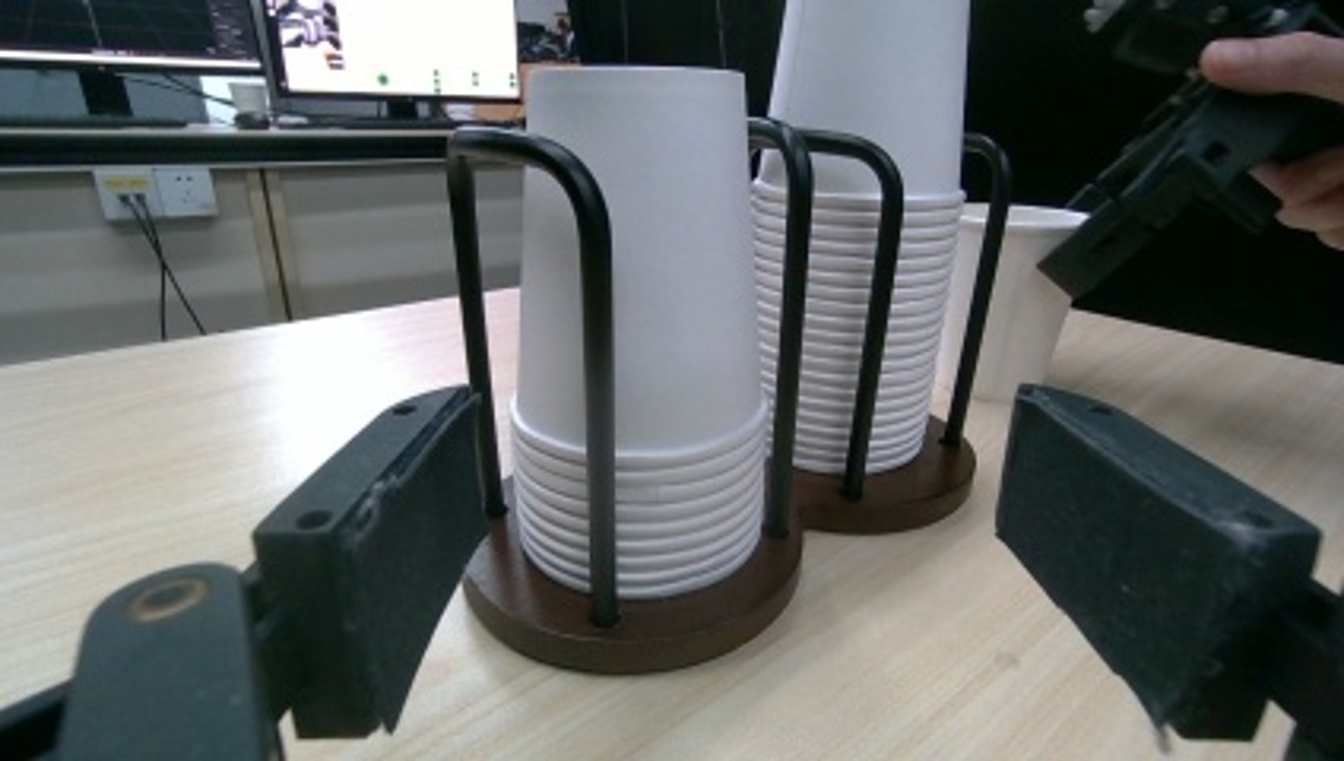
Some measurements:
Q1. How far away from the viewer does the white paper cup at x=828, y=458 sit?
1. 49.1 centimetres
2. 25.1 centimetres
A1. 2. 25.1 centimetres

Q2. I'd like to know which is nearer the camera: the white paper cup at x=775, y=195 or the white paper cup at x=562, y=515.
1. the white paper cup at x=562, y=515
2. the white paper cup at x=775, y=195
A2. 1. the white paper cup at x=562, y=515

